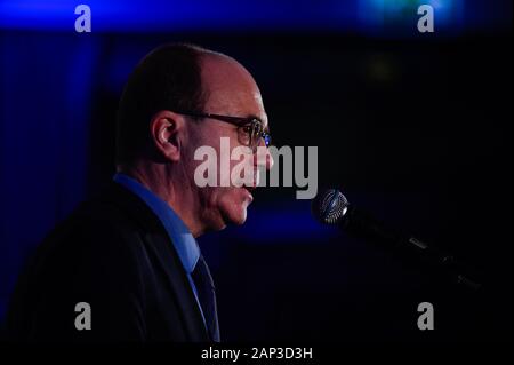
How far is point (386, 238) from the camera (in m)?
4.123
